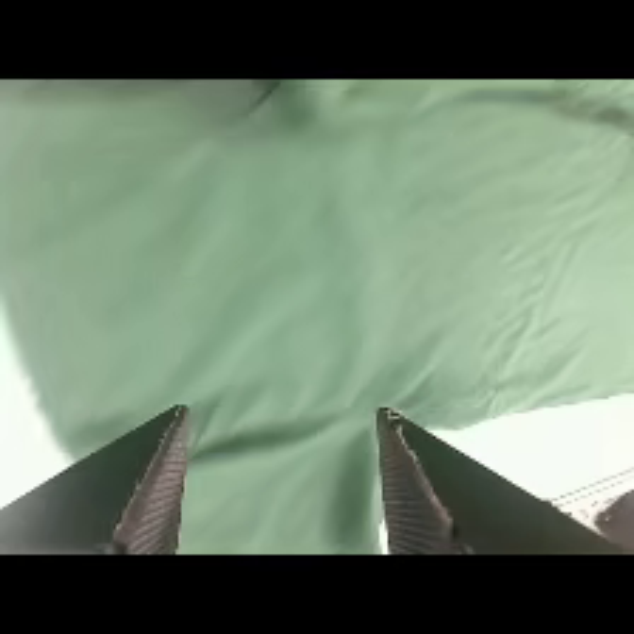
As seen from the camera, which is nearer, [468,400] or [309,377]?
[309,377]

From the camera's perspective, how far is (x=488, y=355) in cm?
42.6

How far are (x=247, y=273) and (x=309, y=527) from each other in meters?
0.207

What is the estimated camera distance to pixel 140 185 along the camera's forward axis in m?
0.229

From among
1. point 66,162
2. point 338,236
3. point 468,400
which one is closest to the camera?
point 66,162

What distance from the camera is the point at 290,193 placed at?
267 millimetres

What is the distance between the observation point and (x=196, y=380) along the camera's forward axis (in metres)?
0.297

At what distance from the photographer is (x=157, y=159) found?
22.8 cm

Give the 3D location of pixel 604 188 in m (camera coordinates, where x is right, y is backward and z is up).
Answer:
(0.178, -0.393, 0.081)

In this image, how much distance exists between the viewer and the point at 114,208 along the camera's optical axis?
22.9 cm

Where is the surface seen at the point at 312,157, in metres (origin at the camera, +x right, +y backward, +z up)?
(0.007, -0.262, 0.066)

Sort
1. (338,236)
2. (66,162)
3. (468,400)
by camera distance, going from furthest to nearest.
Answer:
(468,400) > (338,236) > (66,162)

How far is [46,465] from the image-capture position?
0.276 meters

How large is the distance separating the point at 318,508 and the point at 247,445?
9.6 centimetres

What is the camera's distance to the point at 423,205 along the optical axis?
1.029 ft

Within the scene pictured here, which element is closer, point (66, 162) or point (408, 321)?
point (66, 162)

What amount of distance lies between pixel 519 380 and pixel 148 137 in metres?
0.335

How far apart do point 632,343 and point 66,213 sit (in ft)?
1.563

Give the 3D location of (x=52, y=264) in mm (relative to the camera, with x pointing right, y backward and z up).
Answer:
(-82, -228, 21)

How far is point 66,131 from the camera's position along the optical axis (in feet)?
0.675

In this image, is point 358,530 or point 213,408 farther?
point 358,530

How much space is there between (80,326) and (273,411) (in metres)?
0.120

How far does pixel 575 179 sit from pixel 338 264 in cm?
15.9
